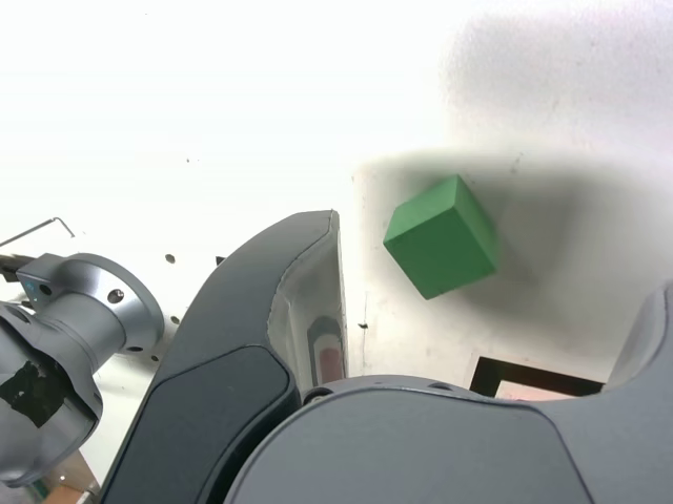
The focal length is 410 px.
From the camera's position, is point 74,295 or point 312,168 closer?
point 312,168

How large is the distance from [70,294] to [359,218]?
0.797ft

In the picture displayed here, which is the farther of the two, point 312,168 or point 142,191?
point 142,191

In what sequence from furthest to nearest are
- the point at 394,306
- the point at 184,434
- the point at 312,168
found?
the point at 394,306 > the point at 312,168 > the point at 184,434

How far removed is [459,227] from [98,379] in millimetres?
435

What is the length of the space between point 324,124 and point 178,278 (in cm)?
17.7

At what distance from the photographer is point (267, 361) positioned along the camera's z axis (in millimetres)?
72

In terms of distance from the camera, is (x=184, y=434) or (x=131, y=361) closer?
(x=184, y=434)

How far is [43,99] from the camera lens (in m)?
0.26

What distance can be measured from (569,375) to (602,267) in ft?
0.28

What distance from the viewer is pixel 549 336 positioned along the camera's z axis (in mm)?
250

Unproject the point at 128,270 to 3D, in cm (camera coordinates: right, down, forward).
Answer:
(-16.5, 1.4, 33.0)

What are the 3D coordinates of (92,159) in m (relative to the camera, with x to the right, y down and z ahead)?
(-0.165, -0.064, 0.278)

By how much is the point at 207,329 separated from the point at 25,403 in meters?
0.28

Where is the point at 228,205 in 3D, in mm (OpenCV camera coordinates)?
(-68, -31, 267)

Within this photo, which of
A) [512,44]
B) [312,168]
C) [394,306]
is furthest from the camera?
[394,306]

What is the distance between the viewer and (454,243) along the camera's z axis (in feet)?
0.62

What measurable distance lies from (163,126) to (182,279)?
0.397 ft

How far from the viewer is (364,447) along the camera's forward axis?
5.4cm

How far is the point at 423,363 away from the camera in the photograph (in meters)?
0.29

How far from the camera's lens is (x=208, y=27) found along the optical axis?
0.21m

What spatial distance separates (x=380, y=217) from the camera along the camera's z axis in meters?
0.24

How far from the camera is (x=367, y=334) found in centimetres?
29.2
